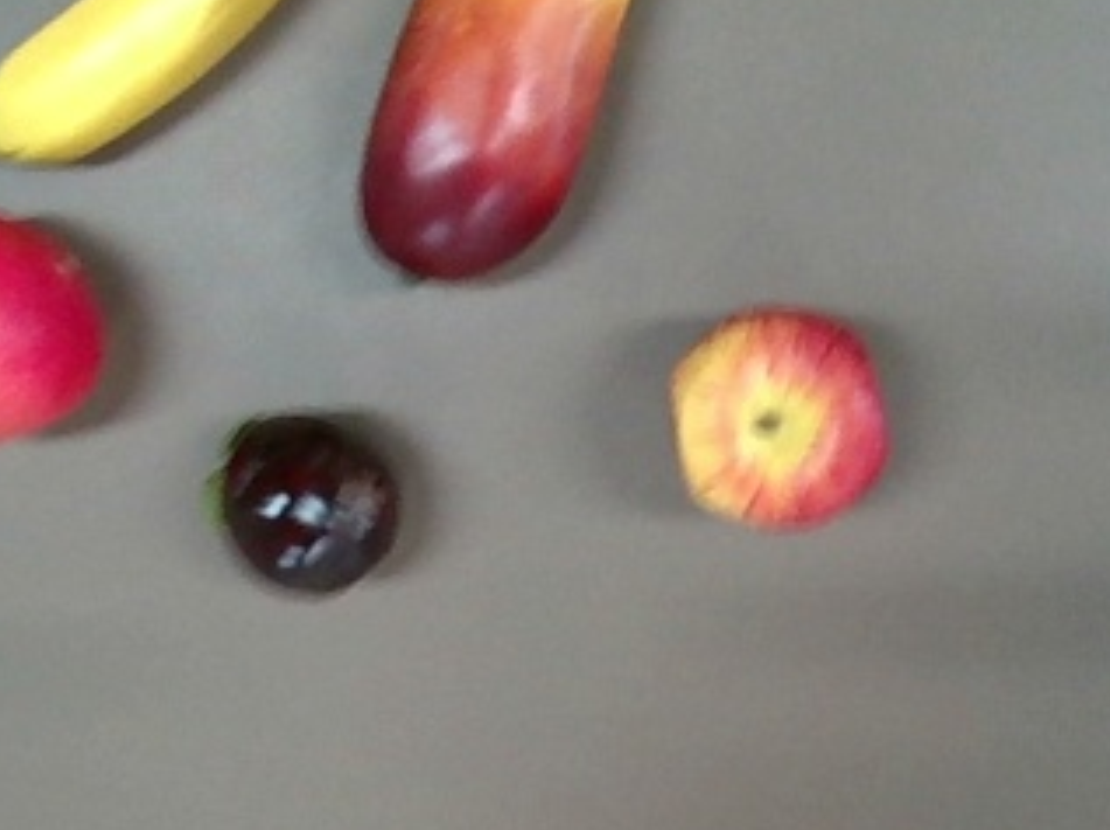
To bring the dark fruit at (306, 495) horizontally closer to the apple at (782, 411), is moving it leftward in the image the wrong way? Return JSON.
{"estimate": "yes"}
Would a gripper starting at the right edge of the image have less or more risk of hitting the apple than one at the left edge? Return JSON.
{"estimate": "more"}
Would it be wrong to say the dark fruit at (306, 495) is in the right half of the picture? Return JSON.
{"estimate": "yes"}
